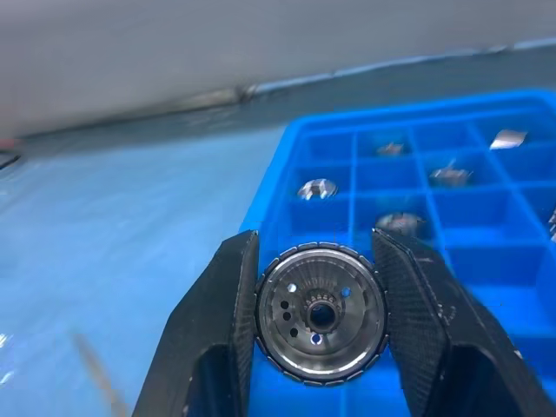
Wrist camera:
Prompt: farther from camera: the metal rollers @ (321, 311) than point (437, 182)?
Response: No

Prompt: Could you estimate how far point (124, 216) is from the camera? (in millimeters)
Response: 378 millimeters

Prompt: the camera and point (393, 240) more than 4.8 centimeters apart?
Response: Yes

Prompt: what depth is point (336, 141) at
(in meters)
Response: 0.327 meters

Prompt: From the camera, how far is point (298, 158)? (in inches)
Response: 12.2 inches

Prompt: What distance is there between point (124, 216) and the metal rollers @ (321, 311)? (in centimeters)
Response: 34.0 centimeters

